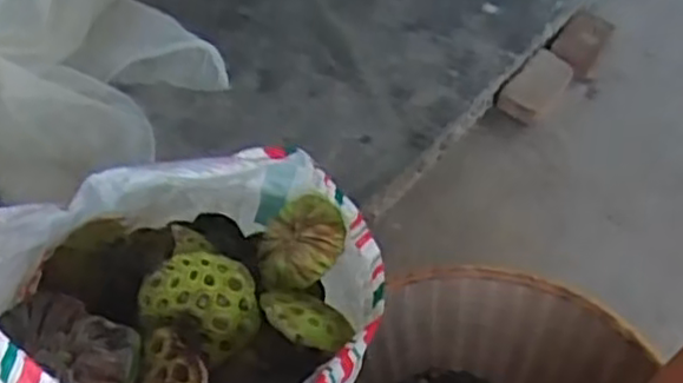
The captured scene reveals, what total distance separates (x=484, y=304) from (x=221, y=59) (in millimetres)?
931

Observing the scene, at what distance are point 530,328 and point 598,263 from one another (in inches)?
22.65

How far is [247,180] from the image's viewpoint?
0.85 meters

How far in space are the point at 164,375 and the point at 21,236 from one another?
0.23 meters

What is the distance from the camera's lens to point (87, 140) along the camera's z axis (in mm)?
1633

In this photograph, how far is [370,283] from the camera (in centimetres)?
74.3

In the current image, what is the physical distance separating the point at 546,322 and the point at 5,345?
0.85 meters

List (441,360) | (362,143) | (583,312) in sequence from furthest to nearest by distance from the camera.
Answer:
1. (362,143)
2. (441,360)
3. (583,312)

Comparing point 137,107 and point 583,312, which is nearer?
point 583,312

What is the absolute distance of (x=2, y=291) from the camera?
797 millimetres

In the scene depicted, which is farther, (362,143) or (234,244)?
(362,143)

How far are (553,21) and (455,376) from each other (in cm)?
113.5

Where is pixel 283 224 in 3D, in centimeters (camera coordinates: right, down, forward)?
(-5.9, 3.4, 79.4)

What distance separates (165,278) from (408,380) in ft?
2.36

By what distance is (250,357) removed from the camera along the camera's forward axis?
73.5cm

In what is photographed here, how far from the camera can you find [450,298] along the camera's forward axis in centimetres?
125.4

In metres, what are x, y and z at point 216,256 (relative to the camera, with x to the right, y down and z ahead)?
(-0.118, 0.061, 0.739)

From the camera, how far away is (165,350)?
0.68 meters

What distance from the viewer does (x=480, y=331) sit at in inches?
50.68

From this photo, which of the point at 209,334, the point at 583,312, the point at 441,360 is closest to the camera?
the point at 209,334

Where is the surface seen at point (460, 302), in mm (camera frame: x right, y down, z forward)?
(191, 178, 1255)

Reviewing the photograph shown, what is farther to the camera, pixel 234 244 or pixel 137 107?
pixel 137 107

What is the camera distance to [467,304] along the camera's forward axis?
1.26 m
